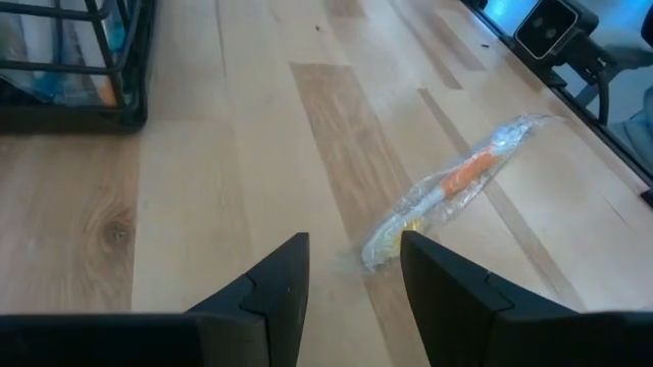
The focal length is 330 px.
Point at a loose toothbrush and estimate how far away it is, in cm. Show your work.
Location: (448, 199)
Opposite edges: (443, 169), (467, 203)
Size in the image = √((467 − 443)² + (203 − 169)²) = 42 px
True size ≈ 2.4 cm
Distance from the camera = focal length × true size / size in the image = 330 × 2.4 / 42 = 18.9 cm
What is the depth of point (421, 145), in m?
0.202
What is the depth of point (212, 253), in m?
0.132
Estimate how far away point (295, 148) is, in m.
0.177
